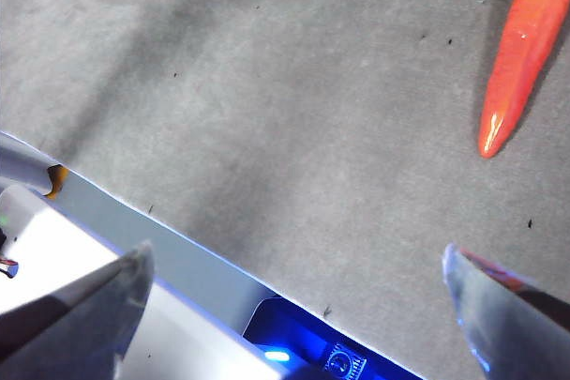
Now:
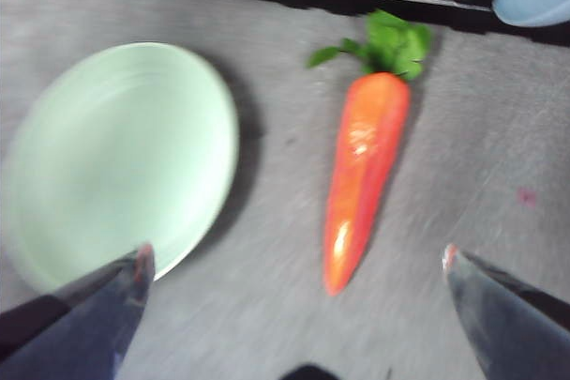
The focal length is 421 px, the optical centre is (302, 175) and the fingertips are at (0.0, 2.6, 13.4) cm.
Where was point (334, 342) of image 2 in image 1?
[483, 194]
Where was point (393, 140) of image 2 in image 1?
[554, 31]
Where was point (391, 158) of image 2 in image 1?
[550, 48]
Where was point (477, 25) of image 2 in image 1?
out of view
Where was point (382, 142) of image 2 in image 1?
[544, 31]
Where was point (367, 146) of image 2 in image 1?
[530, 34]
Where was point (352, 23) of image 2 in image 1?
out of view
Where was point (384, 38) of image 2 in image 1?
out of view
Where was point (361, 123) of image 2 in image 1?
[526, 14]
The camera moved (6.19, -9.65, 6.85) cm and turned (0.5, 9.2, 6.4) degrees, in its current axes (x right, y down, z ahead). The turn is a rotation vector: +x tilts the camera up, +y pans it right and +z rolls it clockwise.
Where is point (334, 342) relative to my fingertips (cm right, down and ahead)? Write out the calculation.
Same point in image 1: (483, 194)
Lens distortion: small
Without the rotation = (483, 194) rotated by (-0.5, -9.2, -6.4) degrees = (409, 181)
Disparity in y = 181 - 342 = -161 px
Pixels from centre = 181 - 175 = 6 px
Depth = (focal length × move down - pixels from centre × move ahead) / disparity = (421 × (-9.65) - 6 × 6.85) / (-161) = (-4062.65 - 41.1) / (-161) = -4103.75 / (-161) = 25.5 cm
Right of the camera = (x - centre x) × depth / focal length = (334 - 302) × 25.5 / 421 = 1.9 cm
Down from the camera = (y - centre y) × depth / focal length = (342 - 175) × 25.5 / 421 = 10.1 cm
From the fingertips = (right, down, depth) - fingertips = (1.9, 10.1, 25.5) - (0.0, 2.6, 13.4) = (1.9, 7.5, 12.1) cm
Between the fingers? no
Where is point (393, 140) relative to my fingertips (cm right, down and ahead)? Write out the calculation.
Same point in image 1: (554, 31)
Lens distortion: small
Without the rotation = (554, 31) rotated by (-0.5, -9.2, -6.4) degrees = (454, 24)
Disparity in y = 24 - 140 = -116 px
Pixels from centre = 24 - 175 = -151 px
Depth = (focal length × move down - pixels from centre × move ahead) / disparity = (421 × (-9.65) - (-151) × 6.85) / (-116) = (-4062.65 - (-1034.35)) / (-116) = -3028.3 / (-116) = 26.1 cm
Right of the camera = (x - centre x) × depth / focal length = (393 - 302) × 26.1 / 421 = 5.6 cm
Down from the camera = (y - centre y) × depth / focal length = (140 - 175) × 26.1 / 421 = -2.2 cm
From the fingertips = (right, down, depth) - fingertips = (5.6, -2.2, 26.1) - (0.0, 2.6, 13.4) = (5.6, -4.8, 12.7) cm
Between the fingers? no
